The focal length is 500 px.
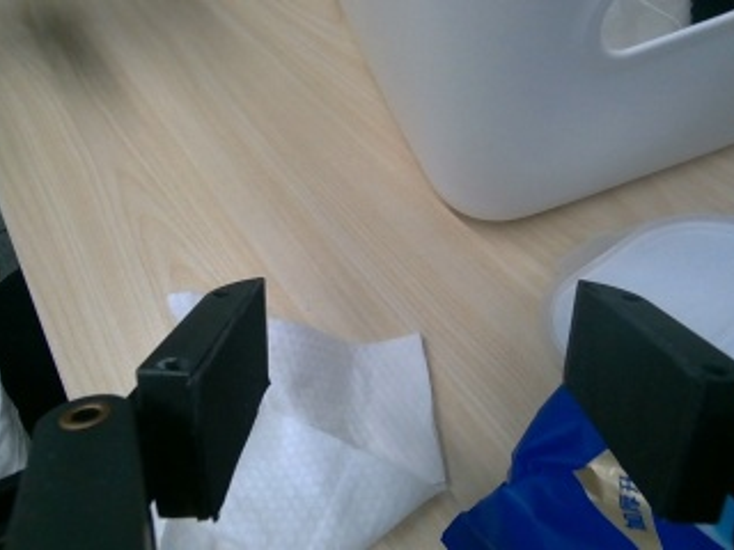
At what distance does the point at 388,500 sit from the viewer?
0.177 meters

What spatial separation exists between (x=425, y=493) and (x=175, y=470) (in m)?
0.125

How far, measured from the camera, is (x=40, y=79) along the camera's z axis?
0.350m

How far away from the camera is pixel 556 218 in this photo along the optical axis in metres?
0.221

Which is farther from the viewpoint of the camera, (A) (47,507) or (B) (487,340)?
(B) (487,340)

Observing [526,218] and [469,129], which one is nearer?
[469,129]

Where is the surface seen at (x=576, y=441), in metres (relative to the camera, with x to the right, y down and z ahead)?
(0.058, 0.046, 0.137)

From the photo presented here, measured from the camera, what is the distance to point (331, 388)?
20.1 cm

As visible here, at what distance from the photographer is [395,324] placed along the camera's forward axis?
21.0 centimetres

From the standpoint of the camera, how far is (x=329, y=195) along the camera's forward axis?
0.822 feet

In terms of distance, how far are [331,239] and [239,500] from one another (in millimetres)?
118

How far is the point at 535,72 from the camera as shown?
14.6 centimetres

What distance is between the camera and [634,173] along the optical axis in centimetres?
20.8

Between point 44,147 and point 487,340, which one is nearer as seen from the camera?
point 487,340

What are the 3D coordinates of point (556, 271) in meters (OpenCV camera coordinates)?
(0.079, -0.001, 0.208)

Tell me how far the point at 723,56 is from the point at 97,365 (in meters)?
0.273

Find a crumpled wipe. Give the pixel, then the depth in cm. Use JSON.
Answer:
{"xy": [331, 448], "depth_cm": 19.0}

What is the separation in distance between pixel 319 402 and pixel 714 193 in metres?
0.189
